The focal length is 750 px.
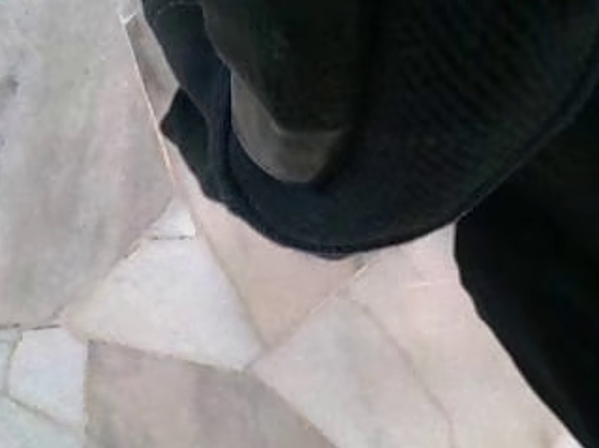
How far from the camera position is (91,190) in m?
0.706

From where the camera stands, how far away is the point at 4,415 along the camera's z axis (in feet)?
2.646

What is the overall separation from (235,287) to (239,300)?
0.050 ft

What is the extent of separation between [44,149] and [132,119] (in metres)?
0.086

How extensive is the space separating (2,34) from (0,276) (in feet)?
0.777

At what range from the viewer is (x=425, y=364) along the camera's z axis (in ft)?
2.598

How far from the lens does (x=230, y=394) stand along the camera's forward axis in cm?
79.8

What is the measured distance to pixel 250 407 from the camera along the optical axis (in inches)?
31.66

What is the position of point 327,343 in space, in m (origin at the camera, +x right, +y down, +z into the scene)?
(0.030, 0.124, 0.781)

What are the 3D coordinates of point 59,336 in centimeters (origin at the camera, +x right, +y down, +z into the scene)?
(-24.2, 11.3, 76.9)

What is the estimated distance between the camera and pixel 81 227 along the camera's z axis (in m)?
0.721

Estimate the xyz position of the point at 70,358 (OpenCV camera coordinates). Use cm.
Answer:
(-23.4, 13.8, 78.0)

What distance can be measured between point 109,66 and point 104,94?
0.026 m

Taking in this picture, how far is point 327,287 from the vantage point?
2.487 ft

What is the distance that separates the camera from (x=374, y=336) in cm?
78.5

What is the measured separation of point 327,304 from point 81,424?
0.296 meters

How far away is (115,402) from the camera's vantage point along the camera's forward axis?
0.799 metres

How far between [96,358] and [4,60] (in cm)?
30.9
